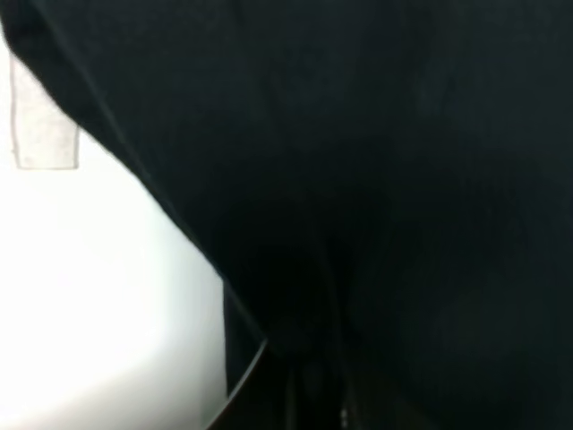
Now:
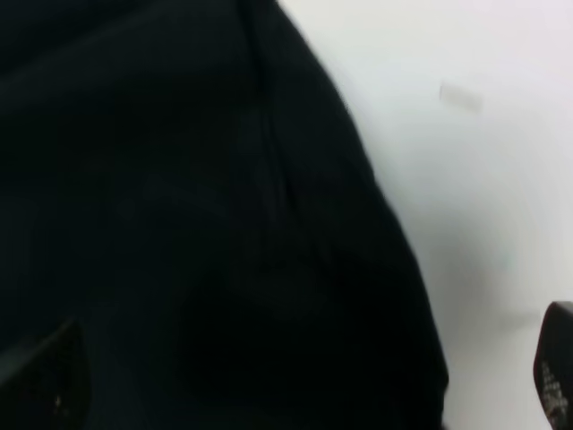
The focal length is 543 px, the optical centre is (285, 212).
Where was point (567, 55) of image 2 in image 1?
out of view
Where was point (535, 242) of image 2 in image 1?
out of view
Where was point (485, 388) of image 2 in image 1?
out of view
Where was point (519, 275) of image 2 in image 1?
out of view
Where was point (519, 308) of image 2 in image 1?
out of view
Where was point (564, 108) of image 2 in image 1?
out of view
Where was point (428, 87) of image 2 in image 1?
out of view
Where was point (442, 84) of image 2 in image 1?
out of view
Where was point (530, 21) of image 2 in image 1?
out of view
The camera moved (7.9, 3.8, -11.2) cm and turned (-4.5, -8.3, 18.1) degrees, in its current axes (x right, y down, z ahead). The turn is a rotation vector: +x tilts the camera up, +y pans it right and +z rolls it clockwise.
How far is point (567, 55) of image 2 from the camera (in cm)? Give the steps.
Same point in image 1: out of view, so can't triangulate
Depth by eye: about 34.8 cm
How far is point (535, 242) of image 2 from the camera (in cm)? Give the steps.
Same point in image 1: out of view, so can't triangulate
Depth by eye: about 34.0 cm
